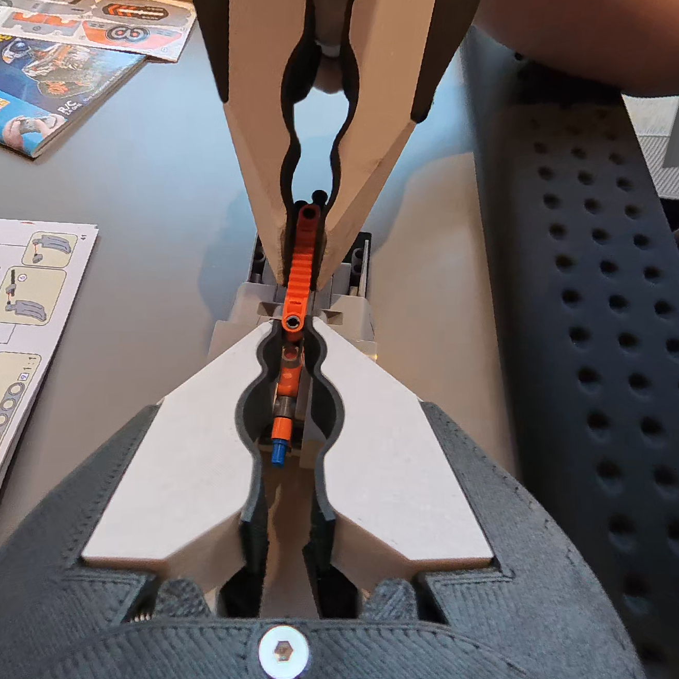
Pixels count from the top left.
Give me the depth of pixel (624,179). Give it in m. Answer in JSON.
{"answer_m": 0.273}
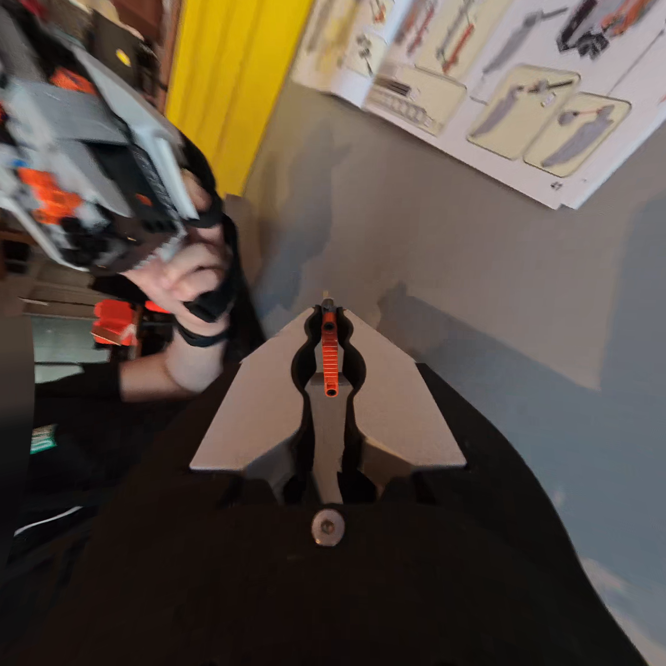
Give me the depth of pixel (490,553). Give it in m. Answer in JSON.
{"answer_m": 0.047}
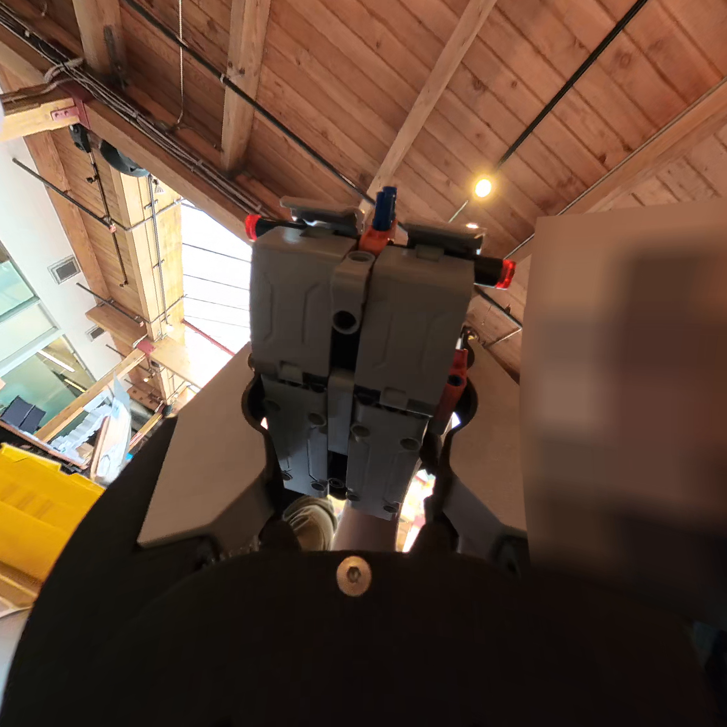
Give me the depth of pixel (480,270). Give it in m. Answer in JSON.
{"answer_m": 0.087}
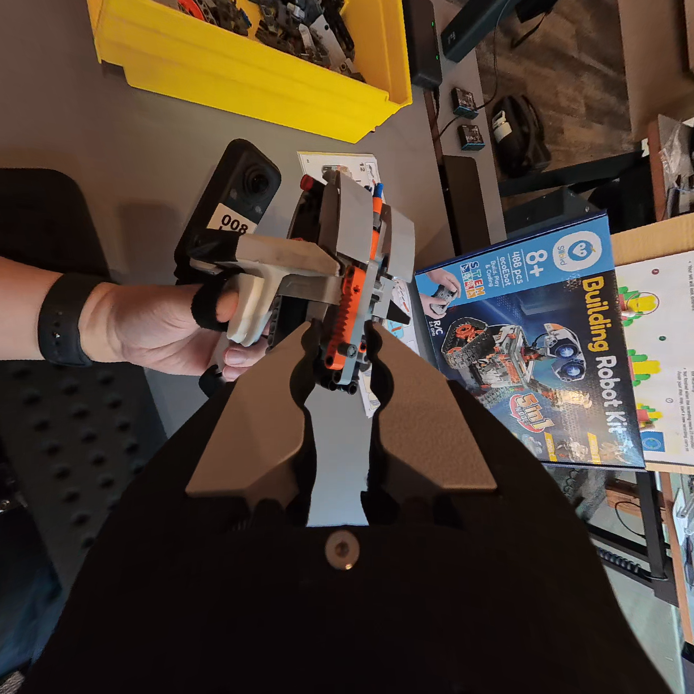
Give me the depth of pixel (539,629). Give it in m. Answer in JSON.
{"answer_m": 0.041}
